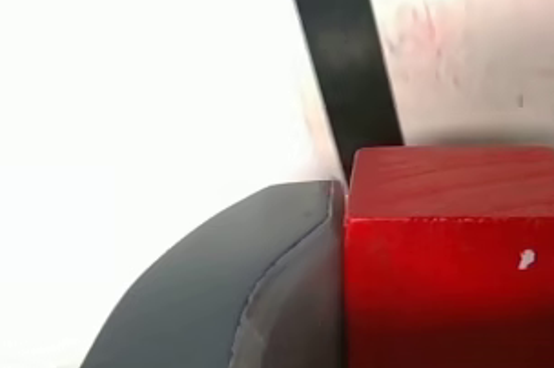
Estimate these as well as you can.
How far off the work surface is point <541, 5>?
0.0 inches

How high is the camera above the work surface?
7.1 inches

